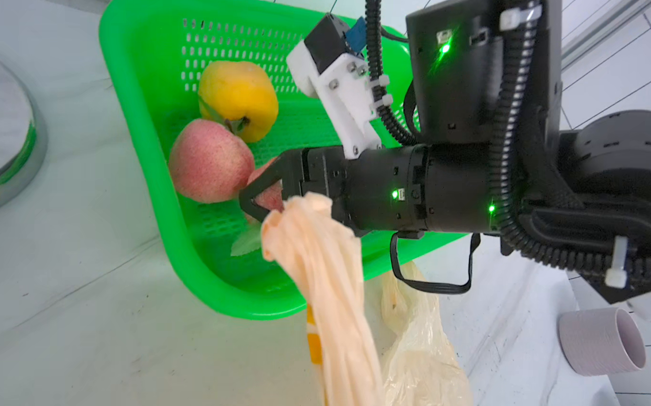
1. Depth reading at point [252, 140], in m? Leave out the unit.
0.346
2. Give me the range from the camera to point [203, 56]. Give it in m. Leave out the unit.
0.329
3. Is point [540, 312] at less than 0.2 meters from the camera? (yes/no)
no
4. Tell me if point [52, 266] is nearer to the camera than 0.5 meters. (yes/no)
yes
